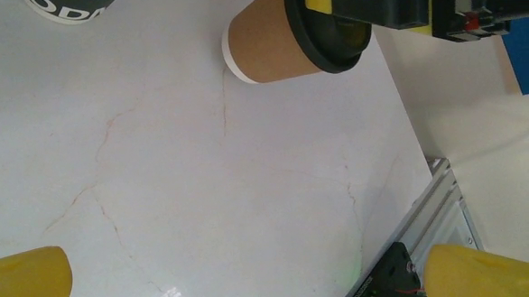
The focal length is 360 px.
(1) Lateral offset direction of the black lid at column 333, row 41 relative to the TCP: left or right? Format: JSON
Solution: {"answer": "right"}
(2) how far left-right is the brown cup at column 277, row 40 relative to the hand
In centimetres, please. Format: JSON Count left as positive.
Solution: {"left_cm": -2.3}
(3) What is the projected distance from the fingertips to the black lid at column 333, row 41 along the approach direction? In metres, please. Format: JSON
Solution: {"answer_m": 0.174}
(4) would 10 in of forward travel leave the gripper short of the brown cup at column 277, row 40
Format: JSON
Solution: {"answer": false}
